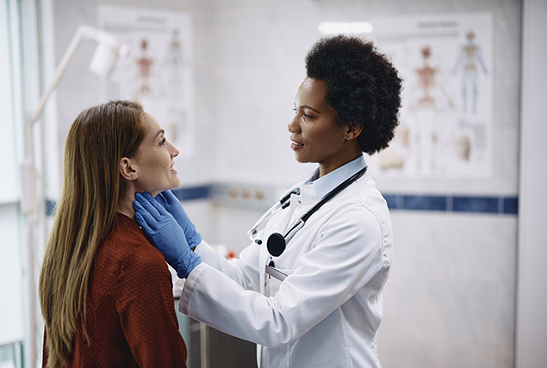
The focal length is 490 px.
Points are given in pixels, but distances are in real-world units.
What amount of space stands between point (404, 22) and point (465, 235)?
4.05 ft

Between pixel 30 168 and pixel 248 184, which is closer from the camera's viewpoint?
pixel 30 168

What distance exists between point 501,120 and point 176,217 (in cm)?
197

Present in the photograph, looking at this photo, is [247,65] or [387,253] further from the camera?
[247,65]

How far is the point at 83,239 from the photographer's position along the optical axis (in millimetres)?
1091

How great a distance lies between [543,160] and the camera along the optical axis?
8.26 feet

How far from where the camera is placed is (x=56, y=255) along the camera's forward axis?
3.70ft

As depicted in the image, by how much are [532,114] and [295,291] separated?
1.94 m

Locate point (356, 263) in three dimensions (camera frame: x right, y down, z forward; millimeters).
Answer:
(205, 197, 1209)

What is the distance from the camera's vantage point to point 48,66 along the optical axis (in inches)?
96.7

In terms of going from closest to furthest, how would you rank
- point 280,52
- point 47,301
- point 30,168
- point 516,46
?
point 47,301, point 30,168, point 516,46, point 280,52

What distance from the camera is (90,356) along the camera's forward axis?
105 centimetres

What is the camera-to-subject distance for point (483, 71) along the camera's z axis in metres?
2.61

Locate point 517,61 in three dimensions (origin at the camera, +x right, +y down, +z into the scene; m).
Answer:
(1.28, -0.64, 2.56)

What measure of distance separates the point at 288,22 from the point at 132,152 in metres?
2.12

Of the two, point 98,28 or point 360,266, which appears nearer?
point 360,266

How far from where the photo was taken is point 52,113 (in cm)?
251

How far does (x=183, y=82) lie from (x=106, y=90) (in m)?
0.57

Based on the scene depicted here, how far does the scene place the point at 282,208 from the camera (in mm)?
1522

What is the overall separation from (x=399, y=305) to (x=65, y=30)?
2377 mm

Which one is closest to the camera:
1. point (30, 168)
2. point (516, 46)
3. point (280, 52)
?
point (30, 168)

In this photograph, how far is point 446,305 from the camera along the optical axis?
2.79 metres

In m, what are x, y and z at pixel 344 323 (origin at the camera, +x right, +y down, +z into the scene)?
(0.19, 0.37, 1.29)
